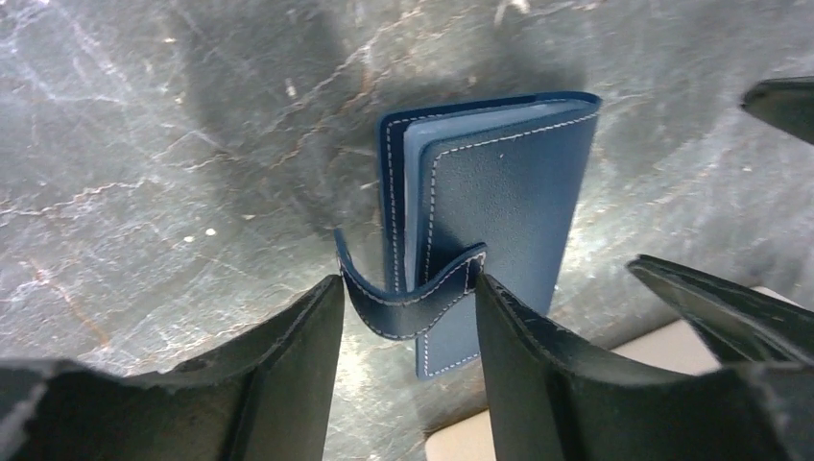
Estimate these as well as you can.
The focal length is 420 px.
The side-to-side move that centers the gripper on the wallet near (482, 158) is 22 mm right.
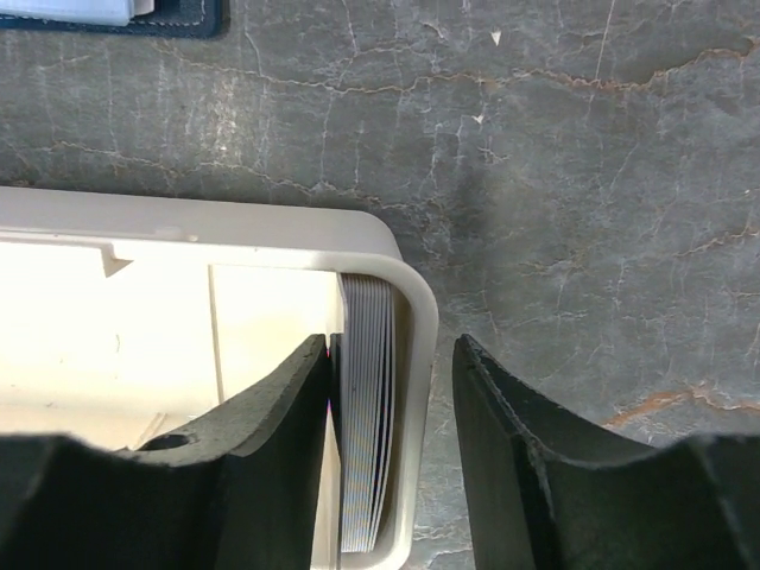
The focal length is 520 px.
The side-to-side move that centers the gripper on the wallet near (198, 24) is 57 mm left.
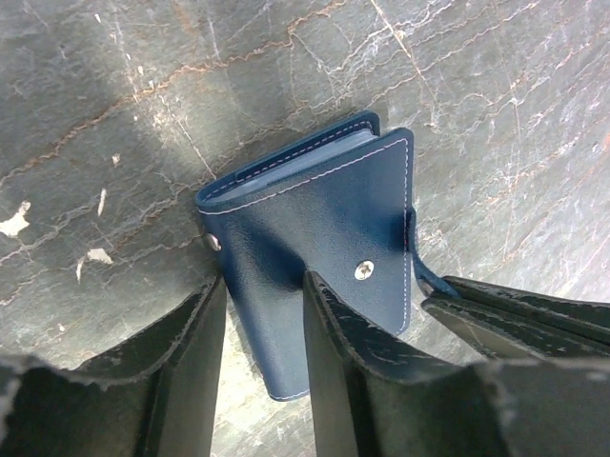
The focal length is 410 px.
The side-to-side move that centers the gripper on the wallet near (306, 211) is 15 mm right.
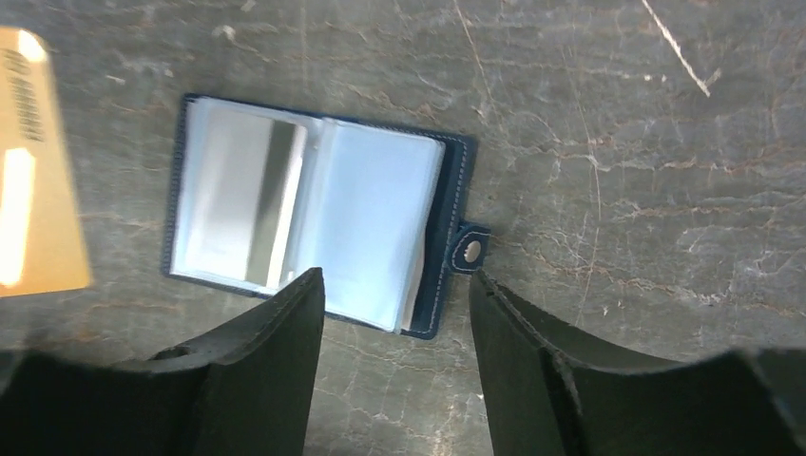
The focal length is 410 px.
The side-to-side move that centers the gripper on the wallet near (309, 190) is 45 mm left.
